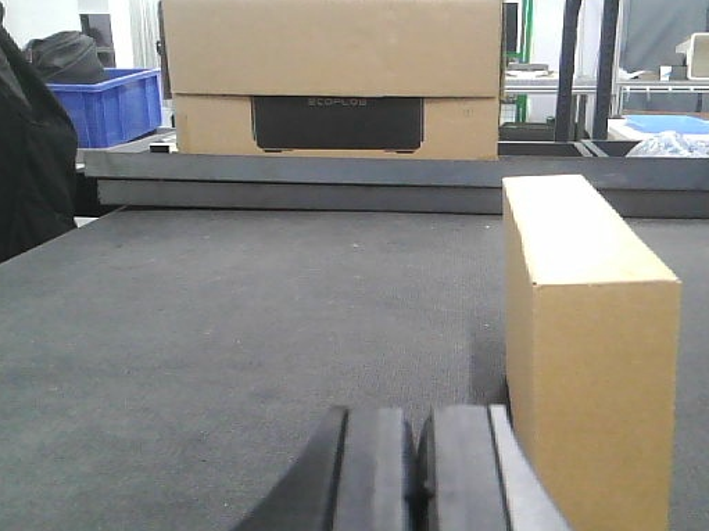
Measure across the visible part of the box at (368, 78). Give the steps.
Real size ≈ 45.5 cm
Opposite edges: (171, 78), (501, 78)
Apparent size = 501 − 171 = 330 px
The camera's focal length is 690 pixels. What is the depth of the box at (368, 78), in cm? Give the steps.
Distance from the camera = focal length × real size / apparent size = 690 × 45.5 / 330 = 95.1 cm
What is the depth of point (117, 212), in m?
0.99
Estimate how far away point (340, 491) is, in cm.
8.6
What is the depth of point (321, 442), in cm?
9.7
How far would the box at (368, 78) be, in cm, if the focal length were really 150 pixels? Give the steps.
Distance from the camera = focal length × real size / apparent size = 150 × 45.5 / 330 = 20.7 cm
